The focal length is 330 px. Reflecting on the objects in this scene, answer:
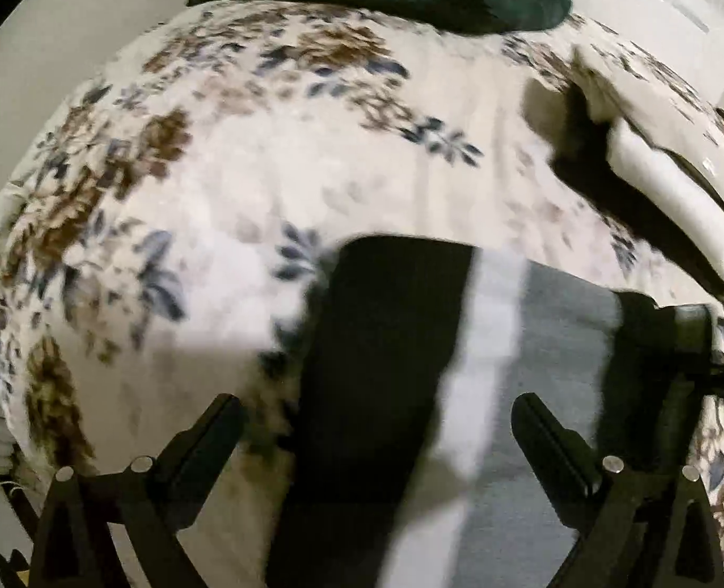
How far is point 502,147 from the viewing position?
0.283 meters

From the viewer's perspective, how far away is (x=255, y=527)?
0.547ft

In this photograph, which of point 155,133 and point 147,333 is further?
point 155,133

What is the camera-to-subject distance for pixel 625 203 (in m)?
0.239

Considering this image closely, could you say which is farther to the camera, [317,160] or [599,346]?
[317,160]

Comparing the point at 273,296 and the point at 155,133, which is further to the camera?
the point at 155,133

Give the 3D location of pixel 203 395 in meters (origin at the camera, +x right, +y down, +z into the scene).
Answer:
(-0.112, 0.071, 0.200)

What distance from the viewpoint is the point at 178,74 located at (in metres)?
0.354

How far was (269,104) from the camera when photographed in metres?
0.310

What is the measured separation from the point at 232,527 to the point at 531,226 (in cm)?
33.3

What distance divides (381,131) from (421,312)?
0.213 m

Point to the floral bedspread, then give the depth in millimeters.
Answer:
(215,205), 258 millimeters

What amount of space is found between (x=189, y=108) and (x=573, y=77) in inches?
19.35

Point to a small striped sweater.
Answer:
(427, 417)

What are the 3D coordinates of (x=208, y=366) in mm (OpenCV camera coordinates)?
(-110, 51, 208)

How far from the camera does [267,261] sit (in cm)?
23.7

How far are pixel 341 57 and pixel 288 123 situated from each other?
0.506 ft

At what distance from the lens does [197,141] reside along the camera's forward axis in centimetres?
29.1

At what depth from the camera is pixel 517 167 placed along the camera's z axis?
273mm
